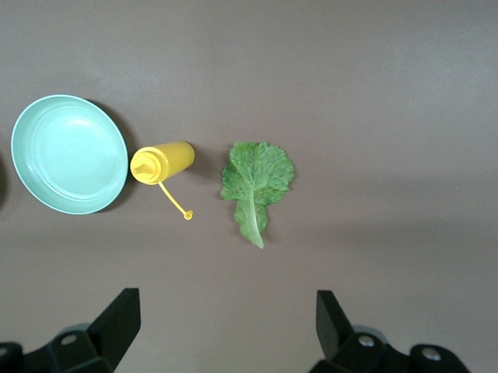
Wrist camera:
The mint-green plate at (70, 155) measures 197 mm across.
From where the picture was taken, the mint-green plate at (70, 155) is about 514 mm away.
Looking at the green lettuce leaf at (258, 175) and the yellow squeeze bottle at (154, 163), the camera sits closer to the yellow squeeze bottle.
